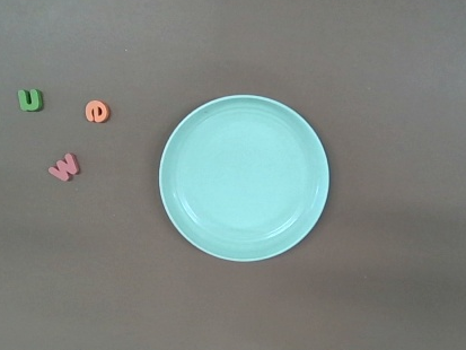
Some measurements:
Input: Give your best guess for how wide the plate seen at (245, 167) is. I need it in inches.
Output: approximately 7.8 inches
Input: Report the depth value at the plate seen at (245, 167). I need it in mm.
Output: approximately 528 millimetres
